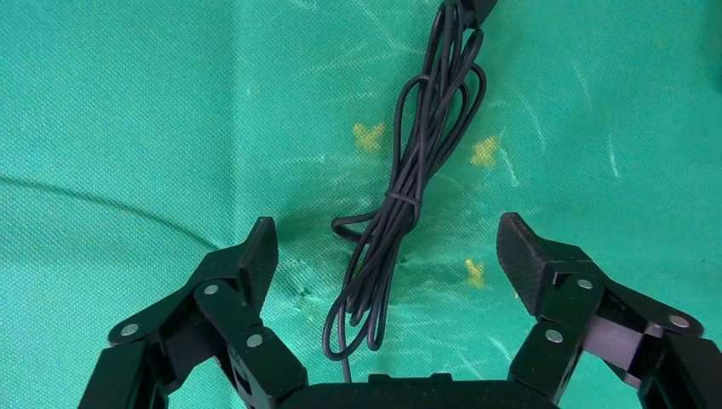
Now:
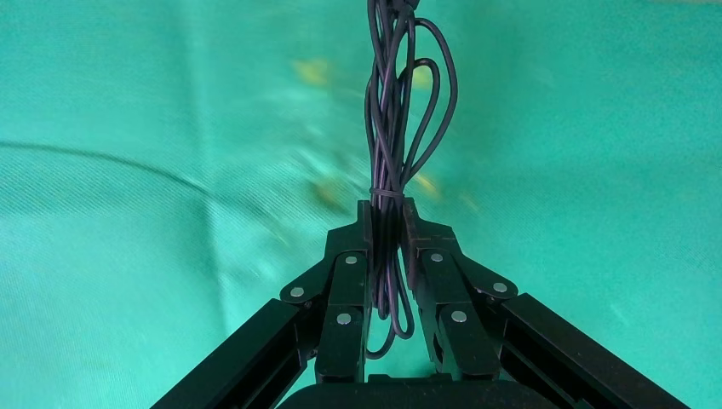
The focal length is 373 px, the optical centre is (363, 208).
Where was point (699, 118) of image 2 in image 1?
out of view
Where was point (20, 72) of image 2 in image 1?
[36, 101]
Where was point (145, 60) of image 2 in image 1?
[183, 103]
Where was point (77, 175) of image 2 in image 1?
[86, 223]
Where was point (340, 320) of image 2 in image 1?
on the gripper
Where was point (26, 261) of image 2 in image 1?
[10, 315]
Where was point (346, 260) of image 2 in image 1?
on the gripper
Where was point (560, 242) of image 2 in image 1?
hidden
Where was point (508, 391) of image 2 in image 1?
on the gripper
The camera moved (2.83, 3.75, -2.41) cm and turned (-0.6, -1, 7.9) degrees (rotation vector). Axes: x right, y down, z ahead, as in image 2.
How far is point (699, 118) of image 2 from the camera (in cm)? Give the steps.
Match in image 1: out of view, so can't triangulate
Depth ≈ 25.0 cm
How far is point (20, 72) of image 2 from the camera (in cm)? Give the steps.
Match in image 1: (36, 101)
Lens distortion: small
With the camera's turn undone = (36, 101) rotated by (0.6, 1, -7.9) degrees = (35, 143)
Disparity in y = 143 − 72 = 71 px
Pixels from centre = 143 − 208 = -65 px
Depth = (focal length × move down − pixels from centre × move ahead) ÷ disparity = (373 × 3.75 − (-65) × (-2.41)) ÷ 71 = (1398.75 − 156.65) ÷ 71 = 1242.1 ÷ 71 = 17.5 cm
